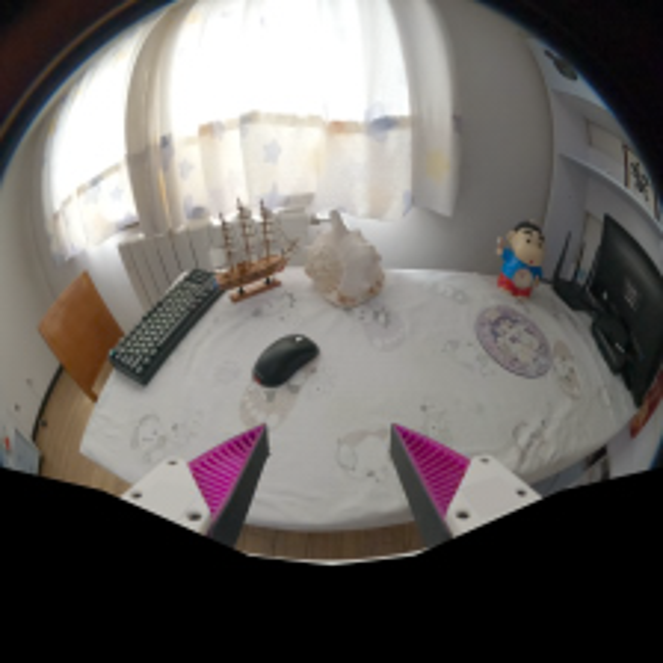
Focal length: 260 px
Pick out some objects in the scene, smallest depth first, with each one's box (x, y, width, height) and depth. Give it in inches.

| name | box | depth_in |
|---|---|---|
| black keyboard | [110, 269, 115, 116] | 16.4 |
| black computer mouse | [255, 334, 65, 54] | 17.1 |
| round patterned mat | [477, 305, 74, 74] | 19.6 |
| cartoon boy figurine | [497, 222, 48, 74] | 20.7 |
| white conch shell | [305, 210, 80, 98] | 21.2 |
| wooden model ship | [216, 198, 80, 104] | 21.7 |
| white radiator | [118, 210, 196, 101] | 33.6 |

